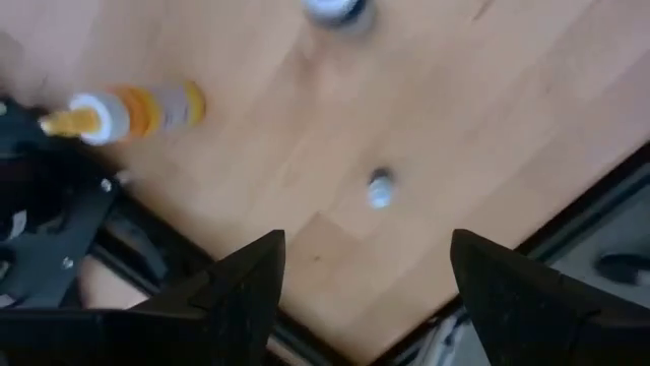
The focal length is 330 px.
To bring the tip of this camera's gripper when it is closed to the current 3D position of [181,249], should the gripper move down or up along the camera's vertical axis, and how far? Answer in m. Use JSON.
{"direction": "down", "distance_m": 0.039}

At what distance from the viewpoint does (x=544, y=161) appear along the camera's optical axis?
236 mm

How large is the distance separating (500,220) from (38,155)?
394 mm

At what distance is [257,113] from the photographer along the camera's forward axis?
262 mm

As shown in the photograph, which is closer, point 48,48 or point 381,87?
point 381,87

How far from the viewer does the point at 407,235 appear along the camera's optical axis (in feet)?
0.90

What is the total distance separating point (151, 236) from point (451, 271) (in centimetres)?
29.0

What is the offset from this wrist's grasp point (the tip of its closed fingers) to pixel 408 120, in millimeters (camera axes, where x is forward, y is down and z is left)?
(134, -68, -50)

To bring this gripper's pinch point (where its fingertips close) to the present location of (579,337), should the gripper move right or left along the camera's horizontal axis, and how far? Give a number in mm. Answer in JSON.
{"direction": "right", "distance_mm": 28}

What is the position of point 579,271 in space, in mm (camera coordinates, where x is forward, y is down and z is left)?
(256, 67, -198)

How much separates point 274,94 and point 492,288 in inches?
8.66

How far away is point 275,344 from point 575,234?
28.2 cm

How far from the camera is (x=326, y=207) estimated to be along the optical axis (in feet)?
0.91

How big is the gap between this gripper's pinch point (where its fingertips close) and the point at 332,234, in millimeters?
177

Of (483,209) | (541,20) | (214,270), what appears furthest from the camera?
(483,209)

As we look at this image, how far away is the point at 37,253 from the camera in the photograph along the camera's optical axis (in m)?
0.31

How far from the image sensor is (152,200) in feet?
1.00

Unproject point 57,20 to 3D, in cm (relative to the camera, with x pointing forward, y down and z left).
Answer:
(26.5, -13.5, 22.0)

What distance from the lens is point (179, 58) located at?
258 millimetres

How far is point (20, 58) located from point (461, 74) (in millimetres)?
363

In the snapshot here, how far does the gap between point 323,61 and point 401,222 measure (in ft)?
0.46

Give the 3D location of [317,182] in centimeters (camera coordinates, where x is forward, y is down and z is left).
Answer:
(27.2, -0.3, 0.9)

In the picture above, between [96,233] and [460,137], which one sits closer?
[460,137]

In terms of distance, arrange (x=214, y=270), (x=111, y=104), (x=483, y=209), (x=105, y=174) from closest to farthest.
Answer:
1. (x=214, y=270)
2. (x=111, y=104)
3. (x=483, y=209)
4. (x=105, y=174)

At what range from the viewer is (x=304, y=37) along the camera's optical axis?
0.779 feet

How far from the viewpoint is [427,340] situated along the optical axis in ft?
0.98

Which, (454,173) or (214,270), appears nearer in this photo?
(214,270)
